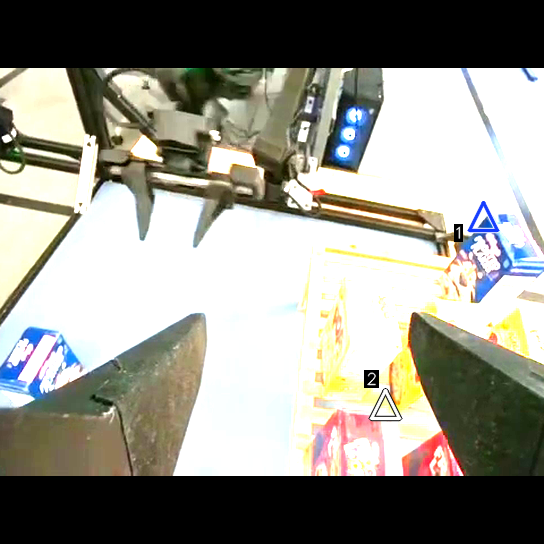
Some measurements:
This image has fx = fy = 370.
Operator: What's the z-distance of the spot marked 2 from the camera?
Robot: 38.1 centimeters
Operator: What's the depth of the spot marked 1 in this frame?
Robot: 222.5 centimeters
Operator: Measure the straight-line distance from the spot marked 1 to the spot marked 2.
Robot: 224.6 centimeters
